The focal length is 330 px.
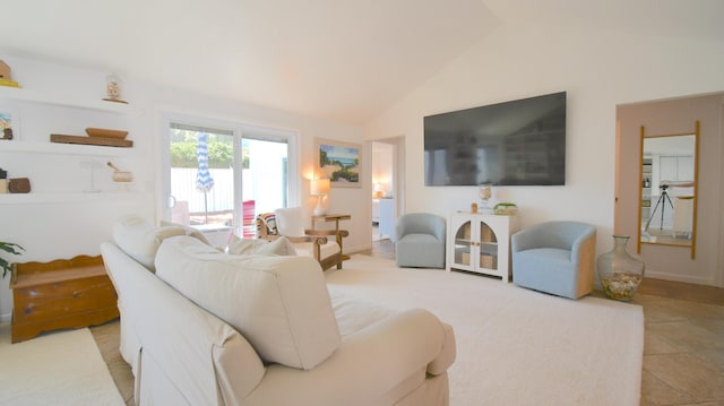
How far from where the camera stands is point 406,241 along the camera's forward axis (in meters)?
4.71

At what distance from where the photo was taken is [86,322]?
2709 mm

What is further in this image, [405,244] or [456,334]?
[405,244]

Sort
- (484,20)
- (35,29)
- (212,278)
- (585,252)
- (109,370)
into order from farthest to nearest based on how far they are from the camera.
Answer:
(484,20) → (585,252) → (35,29) → (109,370) → (212,278)

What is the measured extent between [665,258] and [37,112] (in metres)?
7.15

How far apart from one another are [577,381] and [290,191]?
168 inches

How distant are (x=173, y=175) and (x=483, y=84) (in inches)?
167

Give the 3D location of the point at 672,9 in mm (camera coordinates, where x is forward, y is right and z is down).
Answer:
(2762, 2624, -1635)

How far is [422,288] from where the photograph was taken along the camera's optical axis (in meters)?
3.75

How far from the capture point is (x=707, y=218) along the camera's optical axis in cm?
388

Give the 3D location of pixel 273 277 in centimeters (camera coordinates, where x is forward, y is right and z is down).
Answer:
(89, -24, 20)

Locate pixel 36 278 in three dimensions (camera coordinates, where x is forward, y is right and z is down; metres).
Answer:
(2.68, -2.67, 0.62)

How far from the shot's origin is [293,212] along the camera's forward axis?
4551 millimetres

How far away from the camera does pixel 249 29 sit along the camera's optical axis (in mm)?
3246

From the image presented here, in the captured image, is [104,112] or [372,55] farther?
[372,55]

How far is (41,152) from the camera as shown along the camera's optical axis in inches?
118

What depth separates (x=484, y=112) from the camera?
4.53m

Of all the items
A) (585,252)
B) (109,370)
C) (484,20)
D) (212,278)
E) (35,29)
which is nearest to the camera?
(212,278)

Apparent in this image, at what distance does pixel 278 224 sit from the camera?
4383mm

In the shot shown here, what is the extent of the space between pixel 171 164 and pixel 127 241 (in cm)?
233

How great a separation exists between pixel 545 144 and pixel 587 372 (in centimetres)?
283

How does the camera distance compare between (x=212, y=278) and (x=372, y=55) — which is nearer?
(x=212, y=278)

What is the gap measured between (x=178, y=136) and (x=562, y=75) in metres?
4.73
